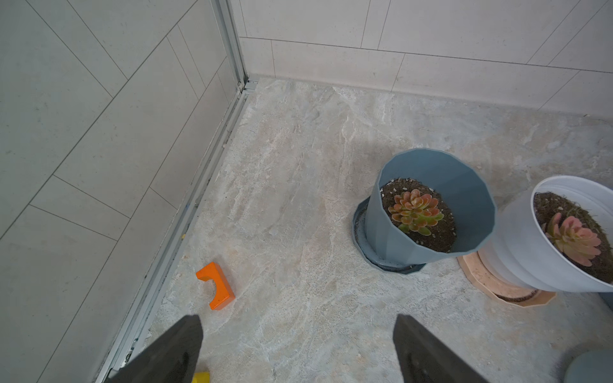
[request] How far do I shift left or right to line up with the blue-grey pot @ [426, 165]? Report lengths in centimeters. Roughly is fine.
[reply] 19 centimeters to the right.
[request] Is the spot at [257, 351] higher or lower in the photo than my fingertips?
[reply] Lower.
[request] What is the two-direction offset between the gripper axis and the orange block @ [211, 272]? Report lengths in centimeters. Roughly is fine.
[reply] 13 centimeters to the left / 15 centimeters down.
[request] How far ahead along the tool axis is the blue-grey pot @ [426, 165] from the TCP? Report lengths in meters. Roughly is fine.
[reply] About 0.24 meters.
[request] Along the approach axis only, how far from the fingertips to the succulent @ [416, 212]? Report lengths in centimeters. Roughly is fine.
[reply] About 18 centimeters.
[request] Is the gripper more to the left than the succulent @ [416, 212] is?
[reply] Yes.
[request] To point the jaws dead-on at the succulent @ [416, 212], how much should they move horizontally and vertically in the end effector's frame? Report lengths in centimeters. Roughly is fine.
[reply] 16 centimeters to the right / 5 centimeters down.
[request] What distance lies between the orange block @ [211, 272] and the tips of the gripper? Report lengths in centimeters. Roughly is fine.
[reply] About 27 centimeters.
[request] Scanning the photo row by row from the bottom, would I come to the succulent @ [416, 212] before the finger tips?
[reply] No.
